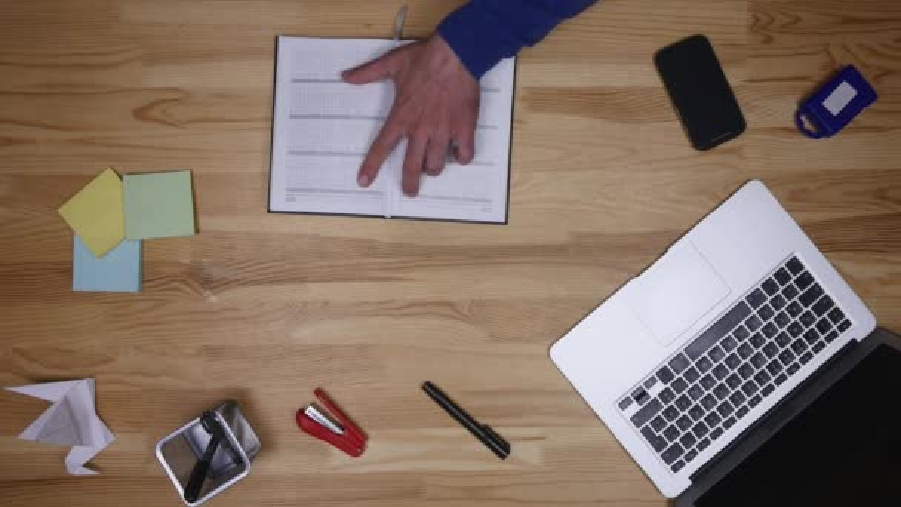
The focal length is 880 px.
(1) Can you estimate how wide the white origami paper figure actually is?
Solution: 124 millimetres.
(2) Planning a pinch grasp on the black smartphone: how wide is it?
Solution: 70 millimetres.
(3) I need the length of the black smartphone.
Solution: 132 millimetres.
